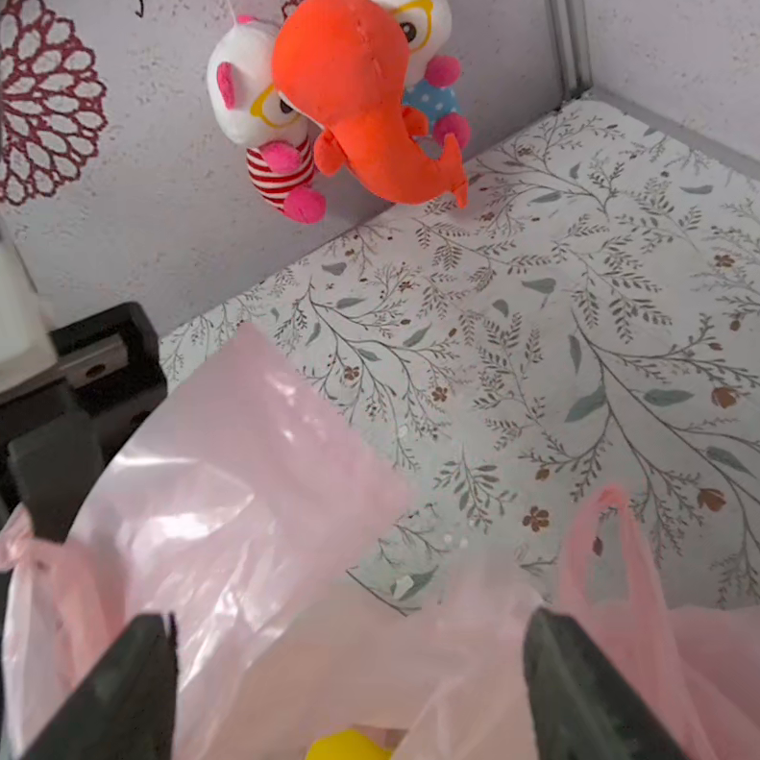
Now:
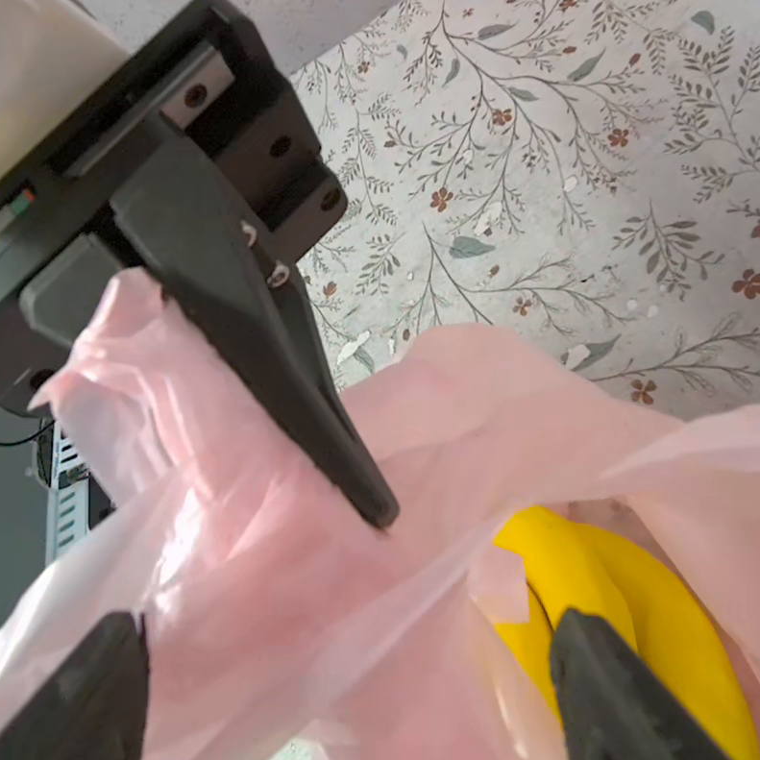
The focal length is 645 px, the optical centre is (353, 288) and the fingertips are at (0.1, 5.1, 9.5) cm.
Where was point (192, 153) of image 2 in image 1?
[82, 420]
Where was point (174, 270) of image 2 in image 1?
[44, 513]
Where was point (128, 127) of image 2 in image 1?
[40, 384]
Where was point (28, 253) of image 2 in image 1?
out of view
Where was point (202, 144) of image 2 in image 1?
[86, 405]
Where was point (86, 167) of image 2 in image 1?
out of view
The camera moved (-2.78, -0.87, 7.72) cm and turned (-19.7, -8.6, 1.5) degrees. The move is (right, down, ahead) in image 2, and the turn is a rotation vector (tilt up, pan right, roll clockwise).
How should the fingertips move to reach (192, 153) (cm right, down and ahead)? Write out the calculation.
Match in image 1: (82, 420)
Lens distortion: small, but non-square pixels can throw off triangulation
Estimated depth ~ 13.1 cm
Right of the camera = (x - centre x) * depth / focal length = (192 - 353) * 13.1 / 645 = -3.3 cm
Down from the camera = (y - centre y) * depth / focal length = (153 - 288) * 13.1 / 645 = -2.7 cm
From the fingertips = (right, down, depth) - fingertips = (-3.3, -2.7, 13.1) - (0.1, 5.1, 9.5) = (-3.4, -7.8, 3.6) cm
Between the fingers? no
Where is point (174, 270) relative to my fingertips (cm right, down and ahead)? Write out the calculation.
Match in image 1: (44, 513)
Lens distortion: small, but non-square pixels can throw off triangulation
Estimated depth ~ 12.7 cm
Right of the camera = (x - centre x) * depth / focal length = (174 - 353) * 12.7 / 645 = -3.5 cm
Down from the camera = (y - centre y) * depth / focal length = (270 - 288) * 12.7 / 645 = -0.4 cm
From the fingertips = (right, down, depth) - fingertips = (-3.5, -0.4, 12.7) - (0.1, 5.1, 9.5) = (-3.6, -5.5, 3.2) cm
Between the fingers? no
